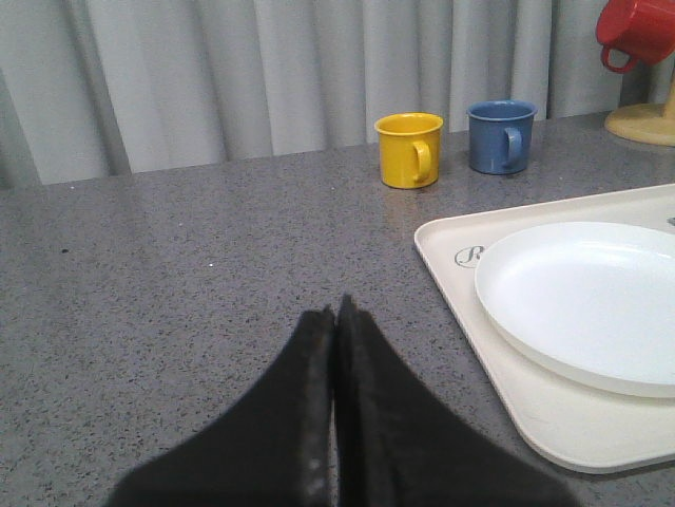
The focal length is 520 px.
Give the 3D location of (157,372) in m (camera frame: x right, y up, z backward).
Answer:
(-0.125, -0.098, -0.360)

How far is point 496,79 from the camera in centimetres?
75.8

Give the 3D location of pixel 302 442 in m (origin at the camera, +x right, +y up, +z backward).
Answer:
(-0.005, -0.028, -0.068)

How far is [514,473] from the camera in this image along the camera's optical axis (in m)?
0.062

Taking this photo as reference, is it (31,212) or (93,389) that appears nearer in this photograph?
(93,389)

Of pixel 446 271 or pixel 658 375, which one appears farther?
pixel 446 271

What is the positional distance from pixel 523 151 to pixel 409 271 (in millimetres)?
247

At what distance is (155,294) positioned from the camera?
0.448 metres

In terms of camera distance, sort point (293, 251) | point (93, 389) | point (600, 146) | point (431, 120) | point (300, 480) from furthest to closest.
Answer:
point (600, 146), point (431, 120), point (293, 251), point (93, 389), point (300, 480)

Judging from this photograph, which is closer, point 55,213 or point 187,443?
point 187,443

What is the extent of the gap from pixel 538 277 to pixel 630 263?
0.244 feet

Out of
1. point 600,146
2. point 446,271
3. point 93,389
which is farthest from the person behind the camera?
point 600,146

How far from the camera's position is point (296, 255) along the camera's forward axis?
1.595ft

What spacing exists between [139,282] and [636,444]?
39.3 cm

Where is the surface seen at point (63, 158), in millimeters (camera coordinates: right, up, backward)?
(-375, 97, -712)

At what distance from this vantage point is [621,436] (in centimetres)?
27.9

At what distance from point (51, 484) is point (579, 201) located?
480mm

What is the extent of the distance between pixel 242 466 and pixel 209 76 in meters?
0.696

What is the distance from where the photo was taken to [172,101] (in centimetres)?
69.4

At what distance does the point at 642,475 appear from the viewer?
0.259 meters

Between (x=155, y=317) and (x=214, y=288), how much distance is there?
53mm

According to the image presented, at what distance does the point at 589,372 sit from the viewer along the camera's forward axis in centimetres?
29.7

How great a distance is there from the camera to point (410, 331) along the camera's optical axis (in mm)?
373
